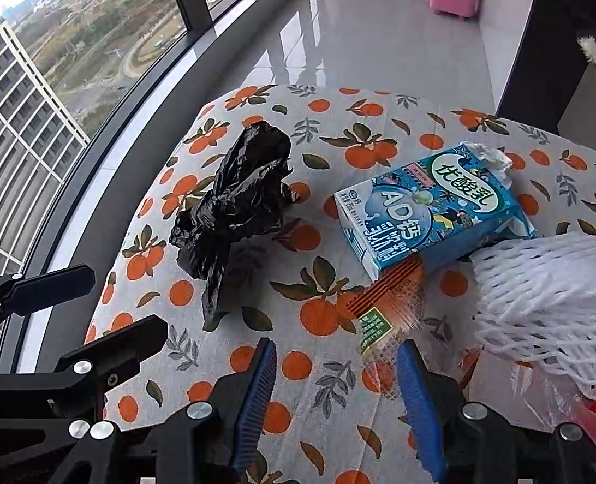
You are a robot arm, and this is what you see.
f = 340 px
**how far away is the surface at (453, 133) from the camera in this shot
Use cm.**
26.6cm

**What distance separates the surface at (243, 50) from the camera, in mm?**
1522mm

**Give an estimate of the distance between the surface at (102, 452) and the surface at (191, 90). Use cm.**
144.9cm

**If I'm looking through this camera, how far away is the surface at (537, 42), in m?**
0.707m

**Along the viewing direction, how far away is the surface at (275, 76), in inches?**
54.4in

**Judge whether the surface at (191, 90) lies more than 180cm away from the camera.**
no

